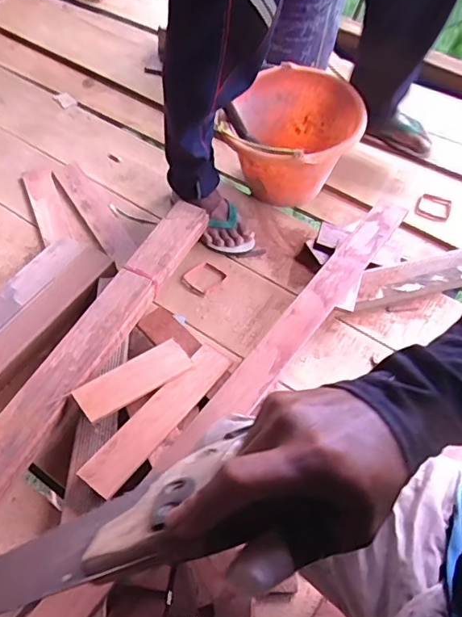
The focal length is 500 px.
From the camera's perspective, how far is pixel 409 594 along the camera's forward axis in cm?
44.9

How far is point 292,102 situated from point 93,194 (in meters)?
0.51

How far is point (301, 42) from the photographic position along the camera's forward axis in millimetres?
1438

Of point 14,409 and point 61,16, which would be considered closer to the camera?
point 14,409

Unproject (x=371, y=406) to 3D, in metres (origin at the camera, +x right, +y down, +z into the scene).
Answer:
(0.080, 0.057, 0.289)

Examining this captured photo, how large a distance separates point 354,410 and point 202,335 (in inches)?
28.16

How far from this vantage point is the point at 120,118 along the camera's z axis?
142.7 centimetres

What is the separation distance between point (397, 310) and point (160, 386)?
54.0cm

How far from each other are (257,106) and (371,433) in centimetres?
107.5

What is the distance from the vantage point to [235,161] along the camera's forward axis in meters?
1.27

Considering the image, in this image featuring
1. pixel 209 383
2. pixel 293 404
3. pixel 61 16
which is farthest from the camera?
pixel 61 16

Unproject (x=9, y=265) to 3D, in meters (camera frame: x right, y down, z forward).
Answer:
(-0.484, -0.092, 1.074)

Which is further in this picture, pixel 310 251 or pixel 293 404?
pixel 310 251

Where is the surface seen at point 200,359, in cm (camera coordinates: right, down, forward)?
(-5.6, 9.3, 88.9)

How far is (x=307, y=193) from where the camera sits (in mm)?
1258

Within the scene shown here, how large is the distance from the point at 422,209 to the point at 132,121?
79.9 cm

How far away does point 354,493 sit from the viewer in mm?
246

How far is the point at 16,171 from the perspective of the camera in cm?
121.9

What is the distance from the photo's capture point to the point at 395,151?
131.1 centimetres

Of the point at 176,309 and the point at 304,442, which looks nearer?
the point at 304,442

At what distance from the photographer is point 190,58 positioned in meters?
0.86

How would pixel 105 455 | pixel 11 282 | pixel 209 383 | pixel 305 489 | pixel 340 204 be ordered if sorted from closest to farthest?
1. pixel 305 489
2. pixel 105 455
3. pixel 209 383
4. pixel 11 282
5. pixel 340 204

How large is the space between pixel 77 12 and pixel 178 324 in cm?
125.2
